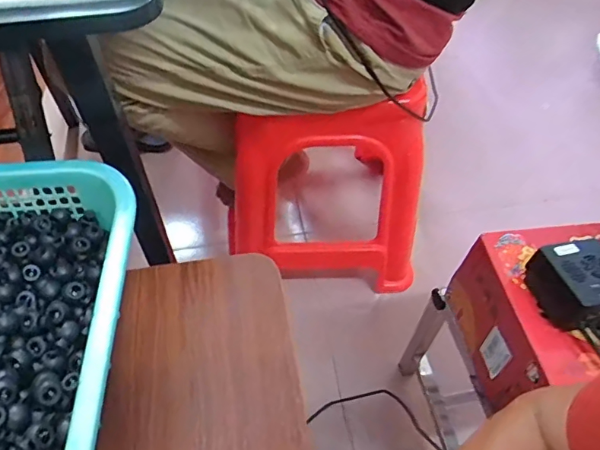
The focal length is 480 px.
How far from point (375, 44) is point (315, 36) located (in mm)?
77

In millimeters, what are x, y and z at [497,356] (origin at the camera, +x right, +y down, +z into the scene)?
(228, 152, 569)

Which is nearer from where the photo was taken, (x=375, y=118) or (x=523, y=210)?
(x=375, y=118)

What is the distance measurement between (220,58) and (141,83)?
0.386 ft

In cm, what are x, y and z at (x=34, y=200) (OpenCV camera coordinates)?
(-23.7, -2.2, 42.0)

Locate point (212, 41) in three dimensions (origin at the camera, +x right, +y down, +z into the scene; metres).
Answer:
(-0.109, -0.229, 0.597)

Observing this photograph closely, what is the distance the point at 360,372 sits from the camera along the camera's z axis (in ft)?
3.140

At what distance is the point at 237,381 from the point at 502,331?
0.322 meters

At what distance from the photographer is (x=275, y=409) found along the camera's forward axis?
0.389 metres

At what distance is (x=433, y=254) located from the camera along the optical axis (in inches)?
53.63

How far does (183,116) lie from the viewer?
2.302ft

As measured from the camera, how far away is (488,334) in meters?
0.588

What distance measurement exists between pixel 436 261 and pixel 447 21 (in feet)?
2.843

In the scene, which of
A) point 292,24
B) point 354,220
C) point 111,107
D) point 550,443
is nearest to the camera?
point 550,443

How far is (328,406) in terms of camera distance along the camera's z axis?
0.881 metres

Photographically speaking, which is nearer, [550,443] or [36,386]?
[36,386]

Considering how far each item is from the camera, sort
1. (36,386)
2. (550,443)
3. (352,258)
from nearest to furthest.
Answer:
1. (36,386)
2. (550,443)
3. (352,258)

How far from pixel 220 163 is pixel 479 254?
1.526 feet

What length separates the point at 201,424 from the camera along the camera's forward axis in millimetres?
382

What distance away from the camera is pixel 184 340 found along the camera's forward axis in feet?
1.382

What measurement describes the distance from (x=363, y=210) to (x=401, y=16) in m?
0.697

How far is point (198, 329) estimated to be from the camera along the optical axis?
0.427 meters

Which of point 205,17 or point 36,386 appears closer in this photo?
point 36,386
